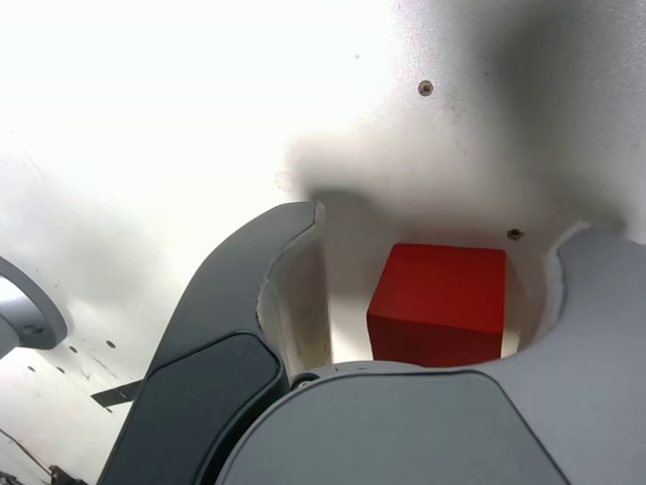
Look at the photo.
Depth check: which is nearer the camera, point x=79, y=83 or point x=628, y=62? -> point x=628, y=62
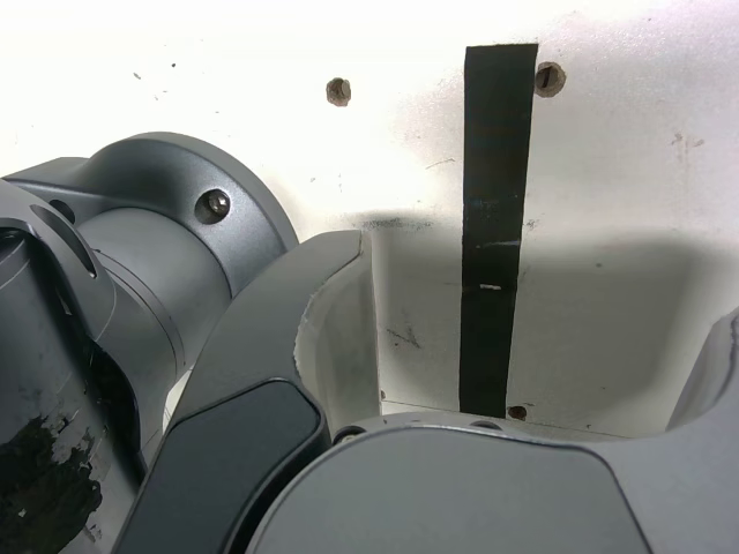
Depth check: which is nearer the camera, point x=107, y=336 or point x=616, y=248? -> point x=107, y=336
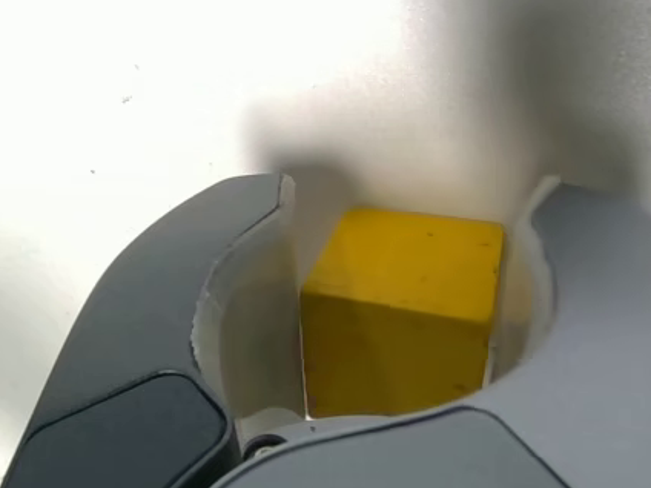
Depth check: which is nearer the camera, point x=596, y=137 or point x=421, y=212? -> point x=596, y=137
